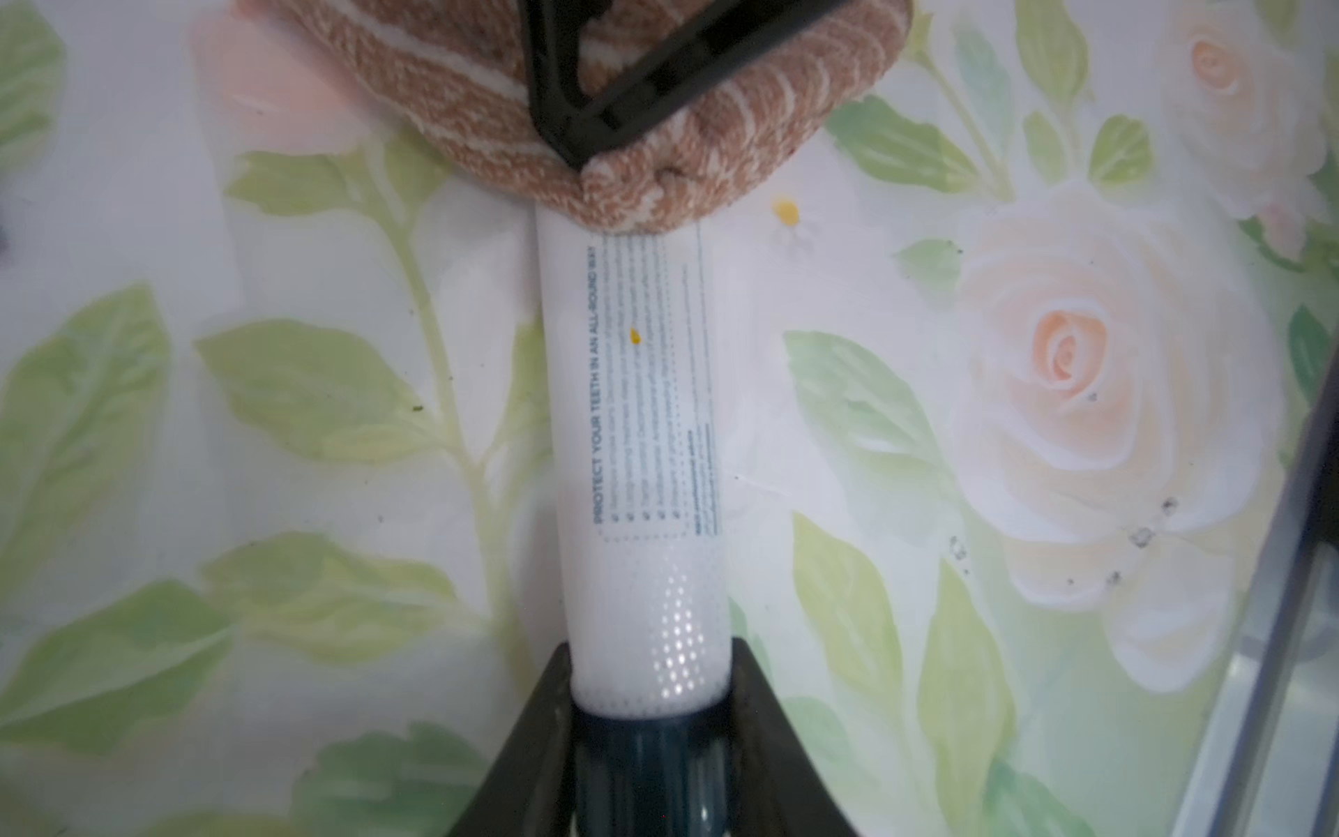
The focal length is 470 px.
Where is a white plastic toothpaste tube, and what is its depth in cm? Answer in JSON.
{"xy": [625, 286], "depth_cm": 10.0}
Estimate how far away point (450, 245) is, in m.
0.108
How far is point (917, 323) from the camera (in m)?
0.131
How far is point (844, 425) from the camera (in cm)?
12.1
